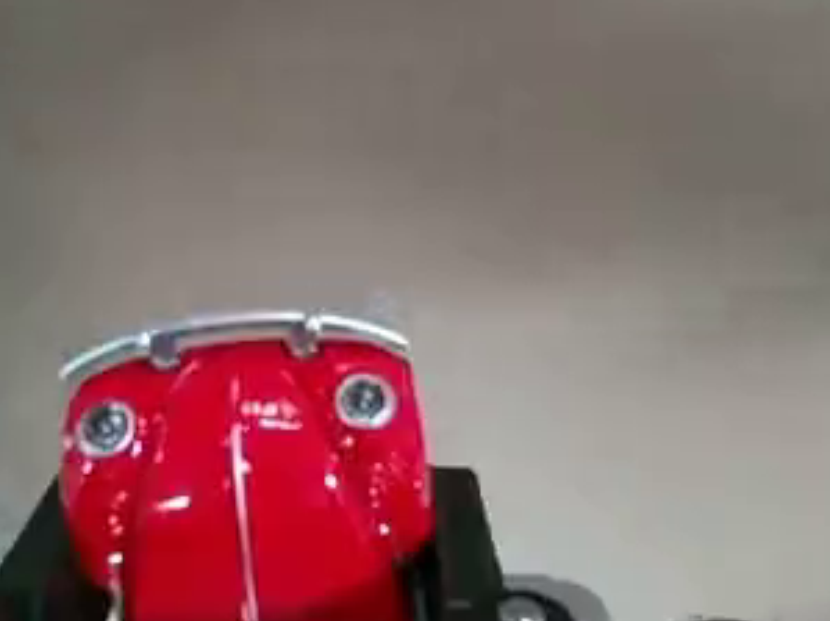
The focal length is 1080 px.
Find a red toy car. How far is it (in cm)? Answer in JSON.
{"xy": [242, 469], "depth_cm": 12.5}
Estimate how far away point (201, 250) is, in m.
0.487
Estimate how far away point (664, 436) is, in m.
0.545
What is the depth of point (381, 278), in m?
0.497
